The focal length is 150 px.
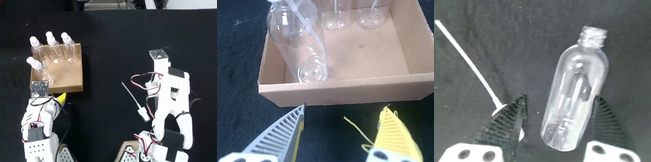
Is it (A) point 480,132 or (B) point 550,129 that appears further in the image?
(B) point 550,129

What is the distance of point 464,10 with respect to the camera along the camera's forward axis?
0.444ft

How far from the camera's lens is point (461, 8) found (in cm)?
13.5

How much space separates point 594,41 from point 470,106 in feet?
0.48

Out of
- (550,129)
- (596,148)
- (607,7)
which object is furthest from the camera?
(550,129)

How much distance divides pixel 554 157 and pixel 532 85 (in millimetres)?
105

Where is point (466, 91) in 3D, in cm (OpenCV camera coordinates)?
(-7.9, 1.3, 16.5)

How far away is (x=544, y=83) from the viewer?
161 mm

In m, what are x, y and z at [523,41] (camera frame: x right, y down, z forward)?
(-0.016, -0.036, 0.145)

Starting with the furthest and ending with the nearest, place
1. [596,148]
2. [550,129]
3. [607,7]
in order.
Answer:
[550,129] > [607,7] > [596,148]

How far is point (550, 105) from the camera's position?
0.17 metres

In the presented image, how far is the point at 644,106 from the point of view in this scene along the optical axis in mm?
172

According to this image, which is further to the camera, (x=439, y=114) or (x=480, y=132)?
(x=439, y=114)

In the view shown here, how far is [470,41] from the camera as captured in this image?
14.6 centimetres

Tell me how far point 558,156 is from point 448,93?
152 mm

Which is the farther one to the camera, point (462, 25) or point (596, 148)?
point (462, 25)

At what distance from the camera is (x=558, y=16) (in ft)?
0.45

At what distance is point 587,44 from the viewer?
146 mm

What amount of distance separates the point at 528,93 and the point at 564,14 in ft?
0.28

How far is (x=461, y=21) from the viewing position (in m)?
0.14

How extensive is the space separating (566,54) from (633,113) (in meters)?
0.11

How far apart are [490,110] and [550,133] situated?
74 mm

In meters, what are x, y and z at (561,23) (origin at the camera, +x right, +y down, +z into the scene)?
(0.019, -0.051, 0.140)
